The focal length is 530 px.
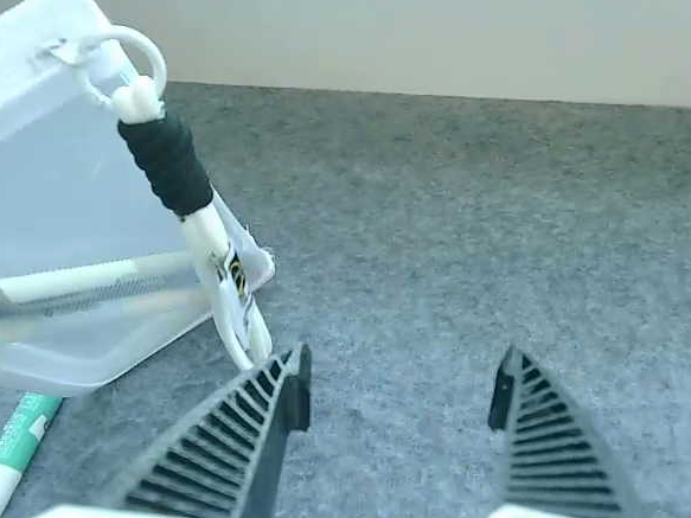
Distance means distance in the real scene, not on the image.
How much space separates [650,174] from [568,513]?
372 mm

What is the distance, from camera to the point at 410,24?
44.7 centimetres

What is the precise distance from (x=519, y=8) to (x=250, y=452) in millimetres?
420

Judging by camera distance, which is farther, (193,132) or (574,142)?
(193,132)

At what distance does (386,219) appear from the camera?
0.385 meters

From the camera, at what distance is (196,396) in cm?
30.6

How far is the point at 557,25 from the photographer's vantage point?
0.415 metres

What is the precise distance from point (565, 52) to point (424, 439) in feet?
1.084

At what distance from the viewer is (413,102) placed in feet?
1.586

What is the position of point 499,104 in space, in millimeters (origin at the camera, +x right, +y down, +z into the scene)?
(134, -134, 465)

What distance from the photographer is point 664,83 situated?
0.424 meters

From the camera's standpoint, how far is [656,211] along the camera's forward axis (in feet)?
1.182

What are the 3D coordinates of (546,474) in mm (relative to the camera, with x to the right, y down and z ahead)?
(33, 35, 87)

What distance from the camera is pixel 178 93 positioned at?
54.2cm

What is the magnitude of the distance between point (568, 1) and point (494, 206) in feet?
0.552

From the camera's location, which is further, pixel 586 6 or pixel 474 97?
pixel 474 97

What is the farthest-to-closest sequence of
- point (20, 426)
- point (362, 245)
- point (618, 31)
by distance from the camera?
point (618, 31) → point (362, 245) → point (20, 426)

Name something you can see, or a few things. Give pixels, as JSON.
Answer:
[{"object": "pouch wall", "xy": [42, 172]}, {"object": "black wrap", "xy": [166, 167]}]
